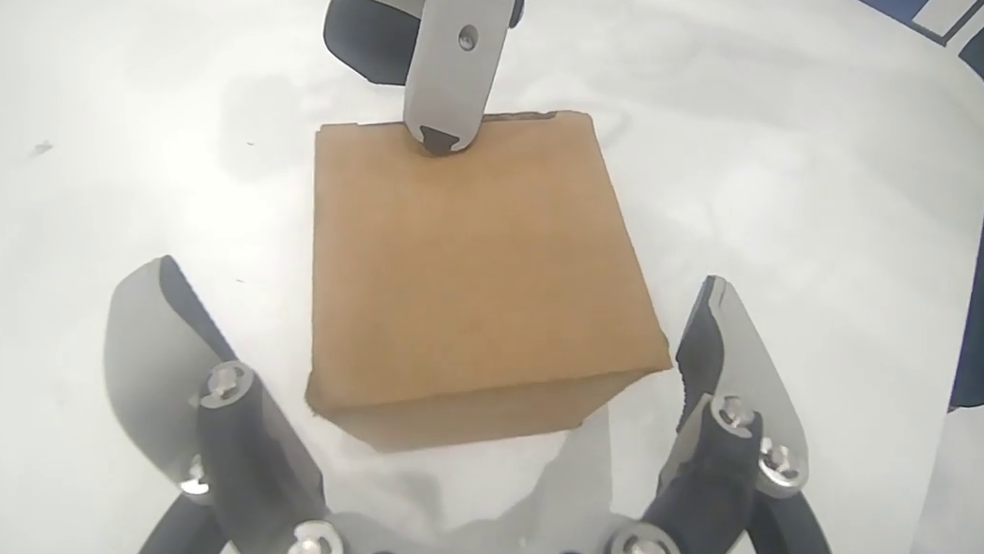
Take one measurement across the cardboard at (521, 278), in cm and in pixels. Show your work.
Real span ≈ 7.9 cm
Endpoints: (313, 290), (639, 272)
Span in the image = √((639 - 313)² + (290 - 272)²) = 326 px
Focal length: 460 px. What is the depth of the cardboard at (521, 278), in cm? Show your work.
Depth = focal length · real span / span in the image = 460 · 7.9 / 326 = 11.1 cm
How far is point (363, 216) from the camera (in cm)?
11.7
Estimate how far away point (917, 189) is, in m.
0.246
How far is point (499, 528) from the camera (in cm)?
15.5
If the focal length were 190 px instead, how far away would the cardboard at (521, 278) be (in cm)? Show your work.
Depth = focal length · real span / span in the image = 190 · 7.9 / 326 = 4.6 cm
